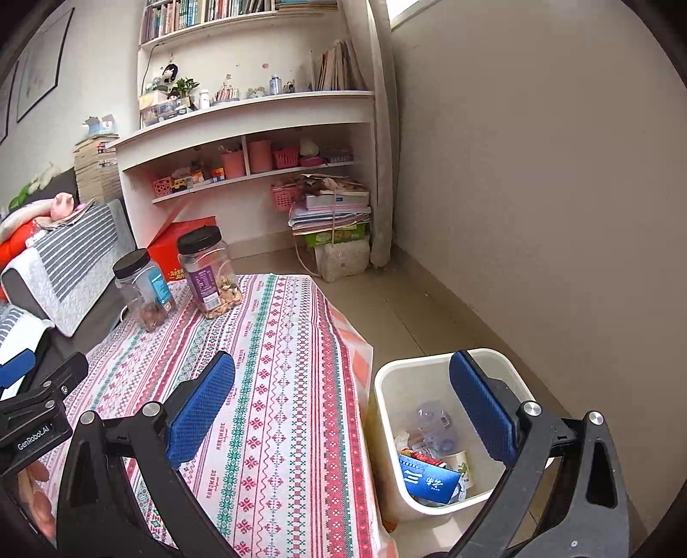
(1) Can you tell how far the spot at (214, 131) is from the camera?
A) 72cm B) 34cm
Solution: A) 72cm
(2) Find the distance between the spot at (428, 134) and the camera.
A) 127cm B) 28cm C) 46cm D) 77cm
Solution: D) 77cm
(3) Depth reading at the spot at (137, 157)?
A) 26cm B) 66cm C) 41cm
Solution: B) 66cm
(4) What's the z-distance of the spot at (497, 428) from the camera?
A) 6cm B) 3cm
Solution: A) 6cm
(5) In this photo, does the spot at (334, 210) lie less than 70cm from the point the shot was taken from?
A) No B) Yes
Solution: A) No
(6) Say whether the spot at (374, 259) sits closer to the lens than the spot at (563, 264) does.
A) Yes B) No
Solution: B) No
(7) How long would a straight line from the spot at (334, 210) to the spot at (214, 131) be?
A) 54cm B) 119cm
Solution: A) 54cm
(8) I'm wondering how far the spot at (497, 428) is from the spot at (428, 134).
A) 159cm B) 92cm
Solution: B) 92cm
